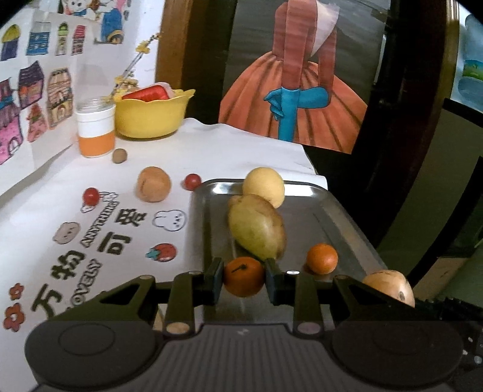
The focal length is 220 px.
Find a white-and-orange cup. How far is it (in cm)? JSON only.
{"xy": [94, 115], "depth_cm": 30.6}
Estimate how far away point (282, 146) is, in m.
0.538
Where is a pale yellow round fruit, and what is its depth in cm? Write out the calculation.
Position in the image: (262, 181)
Edges: (246, 177), (284, 193)
Size in the image = √((284 - 246)² + (193 - 177)²) = 41 px
Real size ≈ 5.0 cm
Distance = focal length · real size / size in the image = 220 · 5.0 / 41 = 26.8 cm
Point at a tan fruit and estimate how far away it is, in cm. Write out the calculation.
Position in the image: (255, 223)
Edges: (230, 230), (283, 224)
Size in the image = √((283 - 230)² + (230 - 224)²) = 53 px
Real size ≈ 5.3 cm
Distance = focal length · real size / size in the image = 220 · 5.3 / 53 = 22.0 cm
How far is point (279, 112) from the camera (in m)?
0.797
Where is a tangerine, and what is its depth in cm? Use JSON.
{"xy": [244, 275], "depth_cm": 13.8}
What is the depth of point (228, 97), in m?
0.759
